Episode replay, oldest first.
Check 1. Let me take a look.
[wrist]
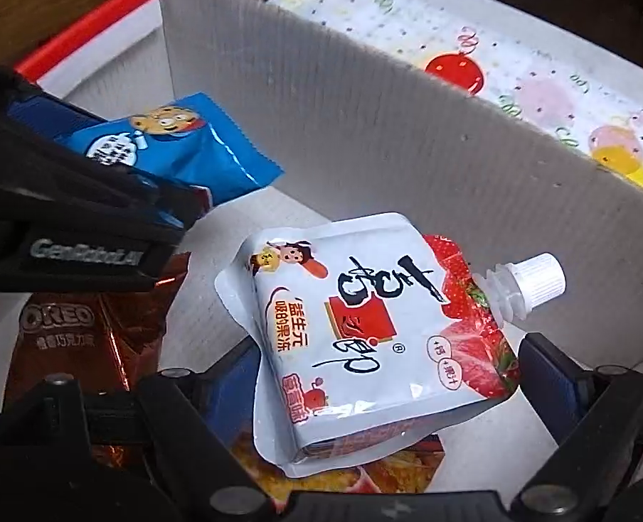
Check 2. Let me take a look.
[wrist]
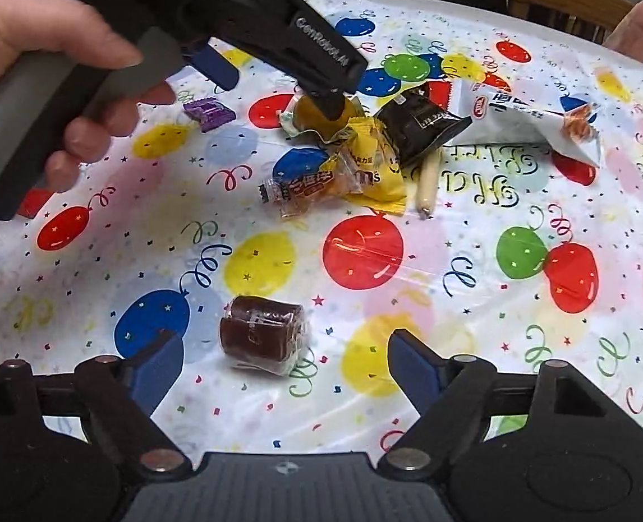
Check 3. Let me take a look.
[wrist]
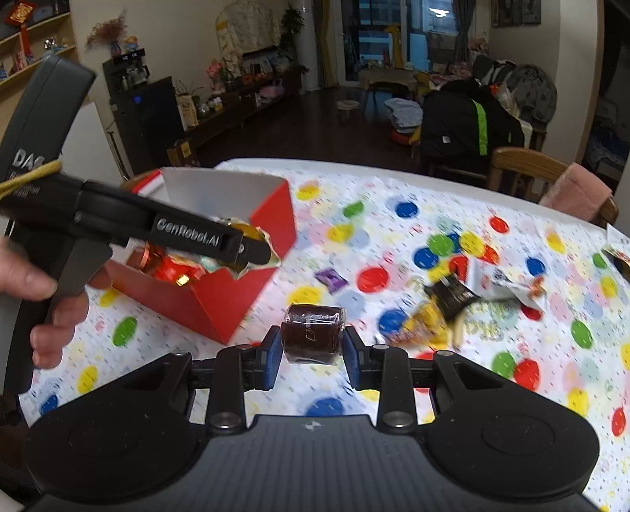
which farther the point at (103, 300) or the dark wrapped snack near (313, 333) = point at (103, 300)
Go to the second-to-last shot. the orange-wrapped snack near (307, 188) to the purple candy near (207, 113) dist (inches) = 4.8
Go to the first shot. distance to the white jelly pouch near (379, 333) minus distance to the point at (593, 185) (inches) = -1.1
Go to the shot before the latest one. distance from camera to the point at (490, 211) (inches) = 9.7
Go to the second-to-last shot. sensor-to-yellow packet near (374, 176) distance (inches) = 9.3
